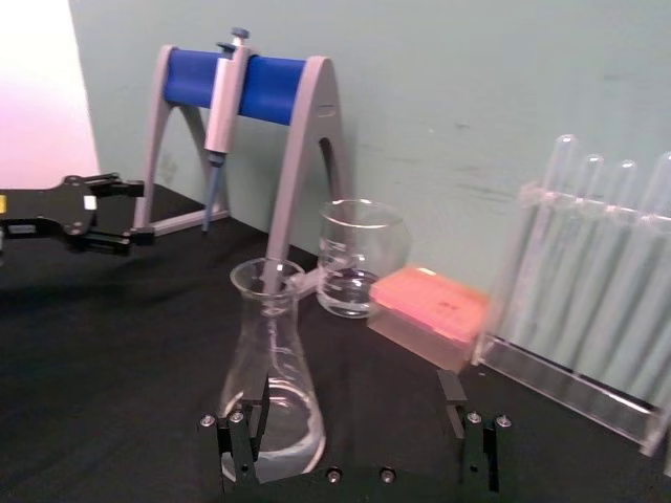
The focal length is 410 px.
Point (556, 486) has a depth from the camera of 302 mm.
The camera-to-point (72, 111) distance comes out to 973 mm.
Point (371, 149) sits 510 mm from the camera.
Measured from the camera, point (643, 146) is 335 mm away.
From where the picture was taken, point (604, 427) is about 357 mm away.
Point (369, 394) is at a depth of 374 mm.
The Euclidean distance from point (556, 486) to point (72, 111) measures 1150 mm.
